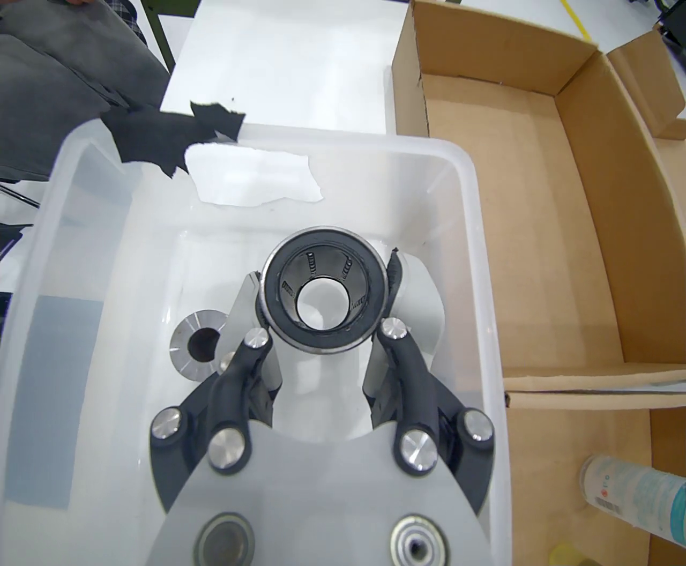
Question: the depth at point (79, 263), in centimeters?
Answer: approx. 11.8 centimeters

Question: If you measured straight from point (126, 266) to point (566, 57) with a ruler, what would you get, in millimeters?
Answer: approx. 464 millimeters

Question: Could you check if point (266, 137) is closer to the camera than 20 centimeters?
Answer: yes

